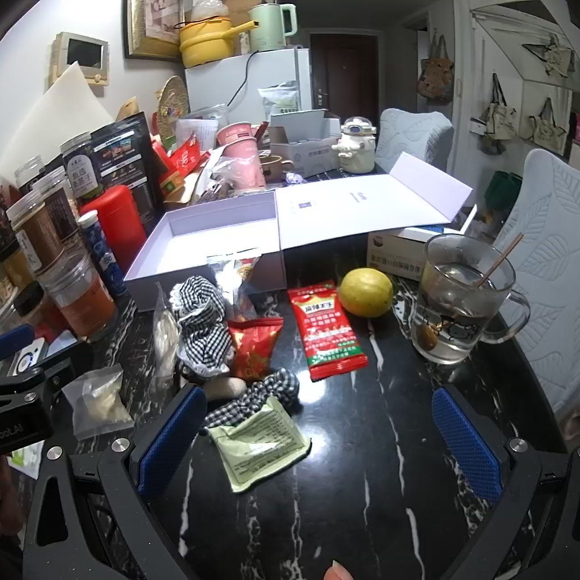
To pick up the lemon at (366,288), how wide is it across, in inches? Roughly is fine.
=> About 2 inches across.
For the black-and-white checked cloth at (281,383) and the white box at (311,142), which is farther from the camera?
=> The white box is further.
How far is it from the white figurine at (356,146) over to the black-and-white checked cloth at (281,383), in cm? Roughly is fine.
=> Roughly 65 centimetres.
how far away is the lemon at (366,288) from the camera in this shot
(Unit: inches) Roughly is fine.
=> I'd estimate 11 inches.
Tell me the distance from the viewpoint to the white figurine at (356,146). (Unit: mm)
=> Roughly 635 millimetres from the viewpoint.
